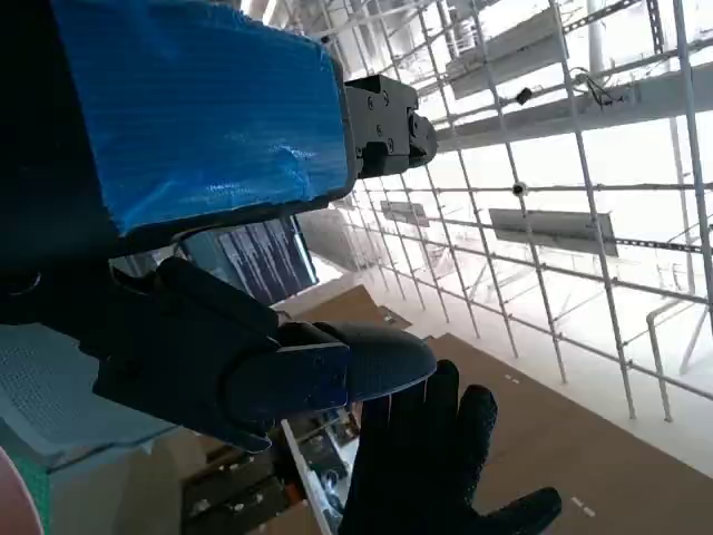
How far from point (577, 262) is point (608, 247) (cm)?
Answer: About 26.4 cm
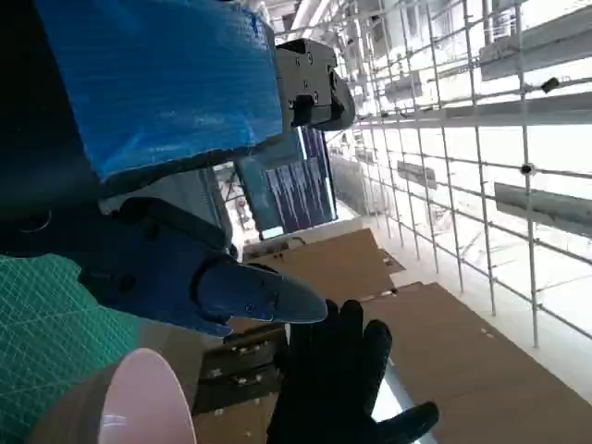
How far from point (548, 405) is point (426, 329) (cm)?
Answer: About 92.9 cm
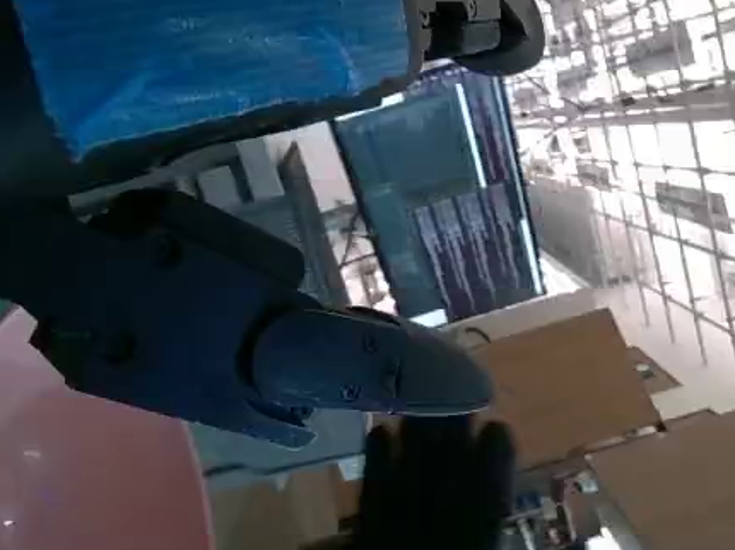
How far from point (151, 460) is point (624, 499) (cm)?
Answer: About 283.7 cm
